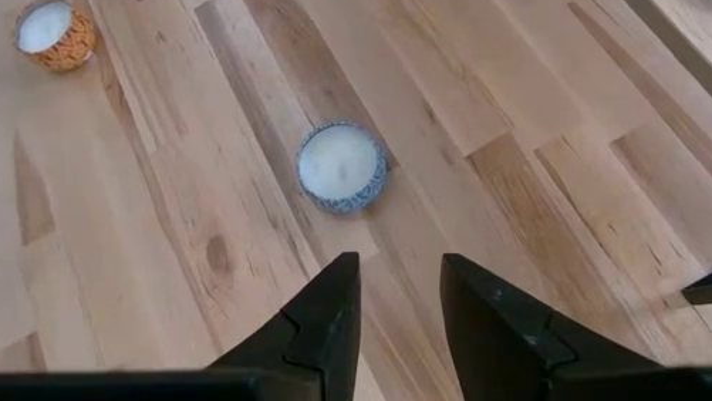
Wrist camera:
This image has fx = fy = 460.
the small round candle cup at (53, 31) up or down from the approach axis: up
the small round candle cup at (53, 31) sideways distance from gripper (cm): 27.9 left
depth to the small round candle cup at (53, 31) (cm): 39.3
